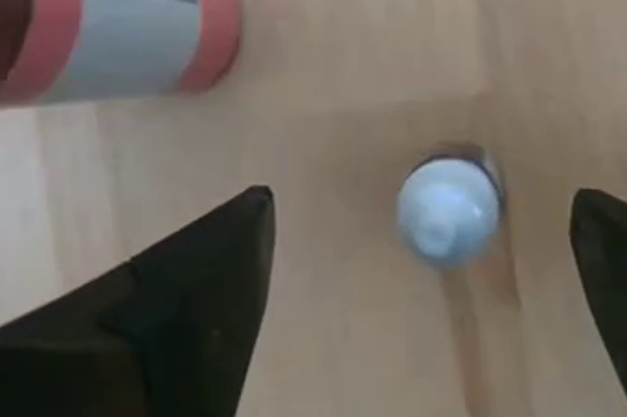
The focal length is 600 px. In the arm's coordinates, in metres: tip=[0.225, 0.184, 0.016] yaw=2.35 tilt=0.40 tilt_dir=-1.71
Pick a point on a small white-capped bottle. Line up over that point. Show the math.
Small white-capped bottle: at (445, 206)
Spot straight below the gripper: (432, 222)
Offset right in the picture ≈ 0.004 m
Offset up in the picture ≈ 0.005 m
Picture right, in the arm's axes = (cos(yaw), sin(yaw)) = (cos(2.35), sin(2.35)) = (-0.703, 0.711)
Picture up, in the arm's axes = (-sin(yaw), cos(yaw)) = (-0.711, -0.703)
Move = offset right × picture right + offset up × picture up = 0.004 × (-0.703, 0.711) + 0.005 × (-0.711, -0.703) = (-0.006, -0.001) m
Target = tip + move = (0.225, 0.184) + (-0.006, -0.001) = (0.219, 0.183) m
Distance to move = √((-0.006)² + (-0.001)²) = 0.006 m
Already lined up (within 0.02 m)? 0.006 < 0.02, so yes
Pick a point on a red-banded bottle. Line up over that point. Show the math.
Red-banded bottle: at (28, 0)
Spot straight below the gripper: (432, 222)
Offset right in the picture ≈ -0.053 m
Offset up in the picture ≈ 0.036 m
Picture right, in the arm's axes = (cos(yaw), sin(yaw)) = (cos(2.35), sin(2.35)) = (-0.703, 0.711)
Picture up, in the arm's axes = (-sin(yaw), cos(yaw)) = (-0.711, -0.703)
Move = offset right × picture right + offset up × picture up = -0.053 × (-0.703, 0.711) + 0.036 × (-0.711, -0.703) = (0.012, -0.063) m
Target = tip + move = (0.225, 0.184) + (0.012, -0.063) = (0.237, 0.121) m
Distance to move = √(0.012² + (-0.063)²) = 0.064 m
Already lined up (within 0.02 m)? 0.064 ≥ 0.02, so no
